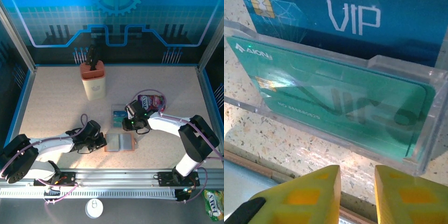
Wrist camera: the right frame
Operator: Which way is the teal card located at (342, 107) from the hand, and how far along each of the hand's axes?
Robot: Left by 0.6 cm, up by 2.9 cm, forward by 1.1 cm
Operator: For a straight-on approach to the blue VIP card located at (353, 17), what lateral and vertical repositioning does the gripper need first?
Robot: Left by 0.2 cm, up by 6.6 cm
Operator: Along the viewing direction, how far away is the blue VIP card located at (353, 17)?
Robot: Roughly 7.1 cm
